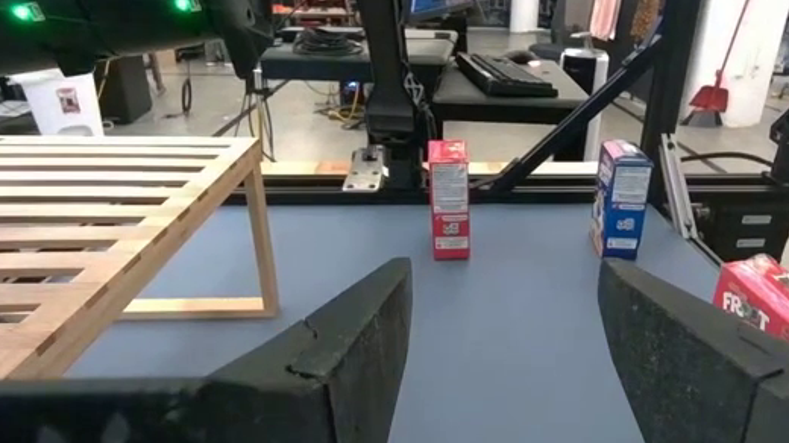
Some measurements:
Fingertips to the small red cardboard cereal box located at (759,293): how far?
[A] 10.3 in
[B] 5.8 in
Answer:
[A] 10.3 in
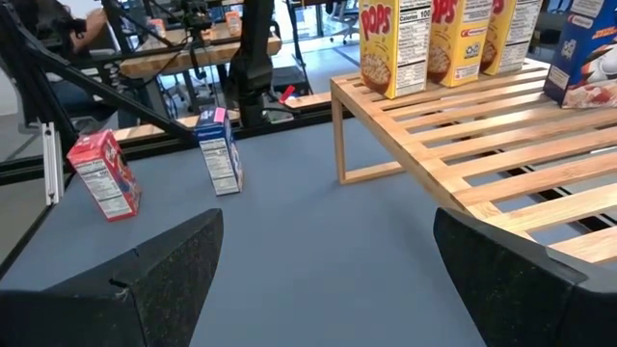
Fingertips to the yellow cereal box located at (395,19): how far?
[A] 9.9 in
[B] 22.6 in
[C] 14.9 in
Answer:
[A] 9.9 in
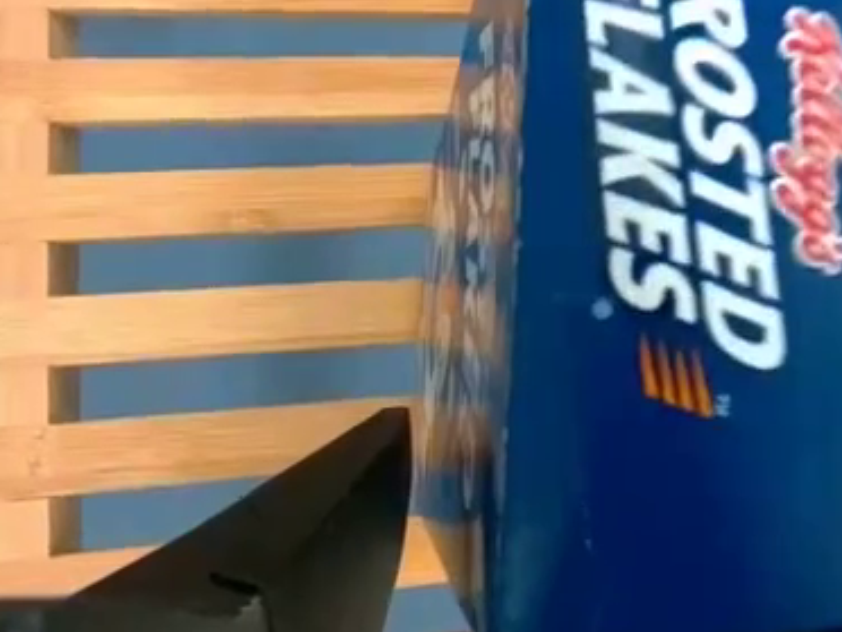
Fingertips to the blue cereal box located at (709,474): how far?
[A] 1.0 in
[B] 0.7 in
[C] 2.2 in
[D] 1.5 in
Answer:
[C] 2.2 in
